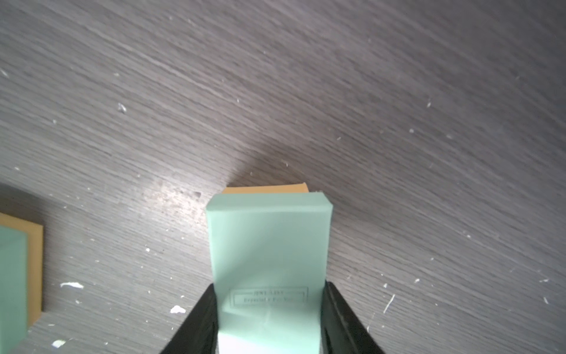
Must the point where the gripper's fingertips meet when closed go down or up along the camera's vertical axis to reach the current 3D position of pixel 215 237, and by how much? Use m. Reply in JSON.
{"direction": "up", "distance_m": 0.029}

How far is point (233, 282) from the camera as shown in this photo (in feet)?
0.264

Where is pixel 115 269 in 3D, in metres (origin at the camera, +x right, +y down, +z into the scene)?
(-0.111, 0.059, 0.138)

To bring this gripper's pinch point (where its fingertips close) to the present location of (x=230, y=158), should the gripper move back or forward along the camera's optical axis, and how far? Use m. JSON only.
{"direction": "forward", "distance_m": 0.020}

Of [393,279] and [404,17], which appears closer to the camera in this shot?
[404,17]

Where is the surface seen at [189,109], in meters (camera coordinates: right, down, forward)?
(-0.046, -0.035, 0.108)

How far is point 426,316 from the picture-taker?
14.3 centimetres

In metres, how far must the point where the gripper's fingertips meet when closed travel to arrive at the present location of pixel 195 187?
0.071

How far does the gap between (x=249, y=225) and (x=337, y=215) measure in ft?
0.226

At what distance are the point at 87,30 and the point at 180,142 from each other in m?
0.066

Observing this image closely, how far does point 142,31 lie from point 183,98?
0.034 m

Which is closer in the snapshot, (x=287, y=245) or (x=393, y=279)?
(x=287, y=245)

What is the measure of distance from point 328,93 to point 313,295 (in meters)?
0.091

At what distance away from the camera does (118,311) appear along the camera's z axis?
14.8cm

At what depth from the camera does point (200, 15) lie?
0.096 meters

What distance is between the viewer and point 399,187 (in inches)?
4.63

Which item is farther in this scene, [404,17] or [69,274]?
[69,274]

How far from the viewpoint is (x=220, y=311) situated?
83 millimetres

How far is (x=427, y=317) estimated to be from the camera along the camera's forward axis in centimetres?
14.3

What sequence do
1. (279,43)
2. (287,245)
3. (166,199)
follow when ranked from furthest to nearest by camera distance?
(166,199)
(279,43)
(287,245)

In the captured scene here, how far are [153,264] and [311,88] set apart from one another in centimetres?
14.7

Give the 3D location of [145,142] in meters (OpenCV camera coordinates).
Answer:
(-0.074, -0.019, 0.113)

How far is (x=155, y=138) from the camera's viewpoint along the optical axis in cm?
11.3

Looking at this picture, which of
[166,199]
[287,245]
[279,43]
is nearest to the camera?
[287,245]

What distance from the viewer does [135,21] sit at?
0.098m

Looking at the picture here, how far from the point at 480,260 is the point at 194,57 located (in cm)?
20.9

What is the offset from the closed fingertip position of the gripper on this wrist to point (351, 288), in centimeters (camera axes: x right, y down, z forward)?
(5.3, 2.1, 4.3)
